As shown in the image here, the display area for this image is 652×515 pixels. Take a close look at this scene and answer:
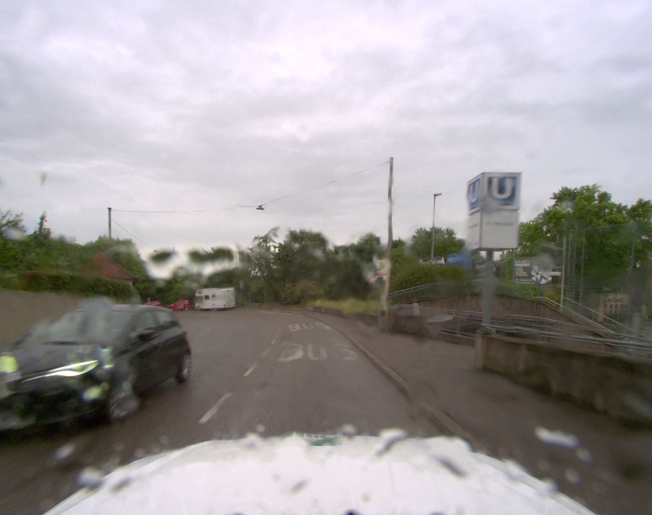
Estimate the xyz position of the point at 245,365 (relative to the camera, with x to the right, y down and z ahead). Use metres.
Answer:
(-2.04, 2.66, 8.62)

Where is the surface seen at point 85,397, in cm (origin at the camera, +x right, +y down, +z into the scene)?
(-308, 175, 425)

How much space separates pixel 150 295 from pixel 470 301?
51.1 metres

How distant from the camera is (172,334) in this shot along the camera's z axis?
21.0ft

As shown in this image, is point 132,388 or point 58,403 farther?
point 132,388

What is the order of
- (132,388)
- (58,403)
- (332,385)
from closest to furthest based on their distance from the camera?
(58,403) → (132,388) → (332,385)

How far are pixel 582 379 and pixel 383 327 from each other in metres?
12.2

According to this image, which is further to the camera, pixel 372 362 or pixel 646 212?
pixel 646 212

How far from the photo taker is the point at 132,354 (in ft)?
16.0

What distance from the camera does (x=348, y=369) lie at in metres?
7.93

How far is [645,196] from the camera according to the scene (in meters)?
51.3

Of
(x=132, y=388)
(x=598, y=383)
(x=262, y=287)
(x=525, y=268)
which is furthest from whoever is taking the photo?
(x=262, y=287)

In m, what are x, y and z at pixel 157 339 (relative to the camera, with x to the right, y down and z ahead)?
(-2.82, 1.35, 5.74)

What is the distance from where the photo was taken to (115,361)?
4513mm

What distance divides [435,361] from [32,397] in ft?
24.9

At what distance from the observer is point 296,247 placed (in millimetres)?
47521

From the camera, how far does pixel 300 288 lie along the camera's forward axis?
40.0 metres

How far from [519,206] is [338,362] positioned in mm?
5219

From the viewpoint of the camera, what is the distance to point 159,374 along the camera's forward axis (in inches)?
220

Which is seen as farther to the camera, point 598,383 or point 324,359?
point 324,359

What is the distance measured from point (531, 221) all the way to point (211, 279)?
50.8 m

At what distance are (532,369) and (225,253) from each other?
51.5 m

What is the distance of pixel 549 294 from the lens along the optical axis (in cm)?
2492
